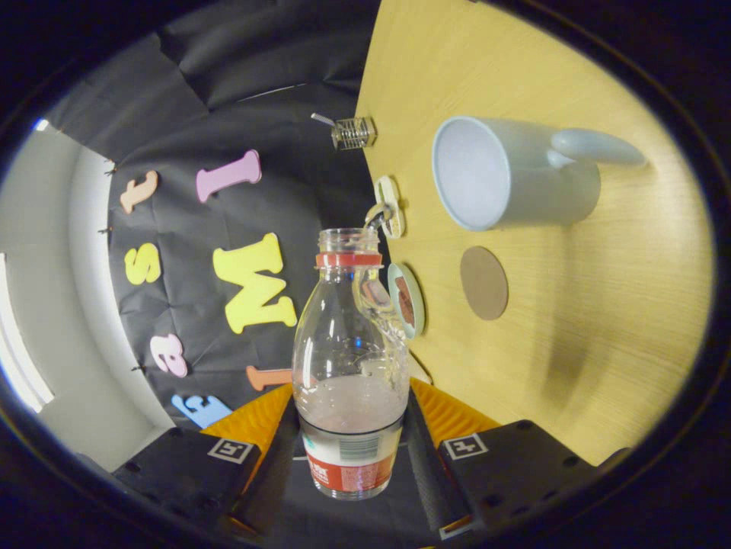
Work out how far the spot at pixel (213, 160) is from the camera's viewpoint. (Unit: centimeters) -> about 77.5 cm
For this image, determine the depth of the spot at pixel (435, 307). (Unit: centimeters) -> about 51.9 cm
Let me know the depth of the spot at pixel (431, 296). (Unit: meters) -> about 0.533 m
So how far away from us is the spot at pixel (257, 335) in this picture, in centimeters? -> about 84.7 cm
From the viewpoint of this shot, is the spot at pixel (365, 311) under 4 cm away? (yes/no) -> no
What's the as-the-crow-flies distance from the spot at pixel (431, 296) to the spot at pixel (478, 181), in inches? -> about 17.2 in
